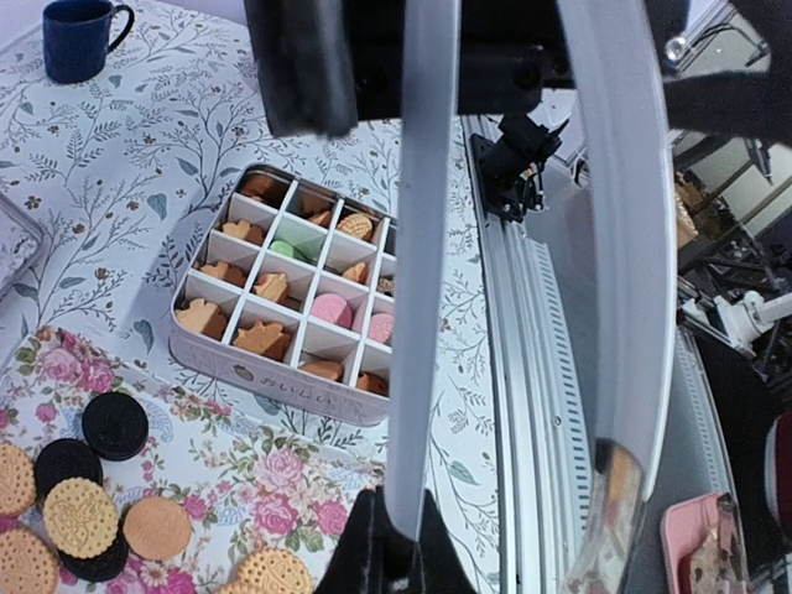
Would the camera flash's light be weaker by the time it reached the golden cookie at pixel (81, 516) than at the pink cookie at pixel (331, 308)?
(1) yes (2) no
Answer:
2
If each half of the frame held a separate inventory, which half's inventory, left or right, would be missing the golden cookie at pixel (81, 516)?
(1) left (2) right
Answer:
2
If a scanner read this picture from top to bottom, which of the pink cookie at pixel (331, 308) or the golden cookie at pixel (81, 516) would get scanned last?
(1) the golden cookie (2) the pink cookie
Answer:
1
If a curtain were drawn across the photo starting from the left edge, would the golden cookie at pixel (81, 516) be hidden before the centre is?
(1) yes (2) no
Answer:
1
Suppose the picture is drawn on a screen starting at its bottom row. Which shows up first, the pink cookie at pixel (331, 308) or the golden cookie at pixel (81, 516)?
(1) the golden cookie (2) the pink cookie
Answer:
1
